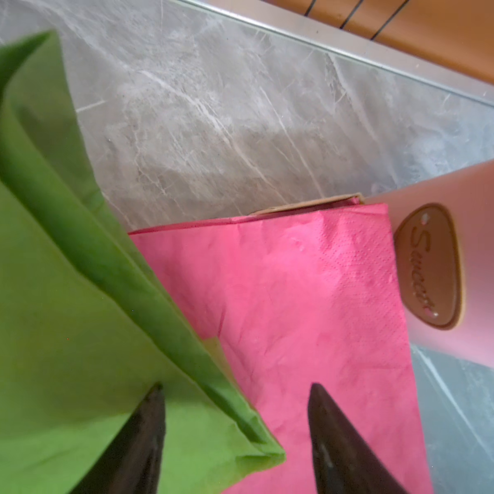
| the pink paper napkin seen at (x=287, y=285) horizontal offset from tool tip | right by 0.029 meters |
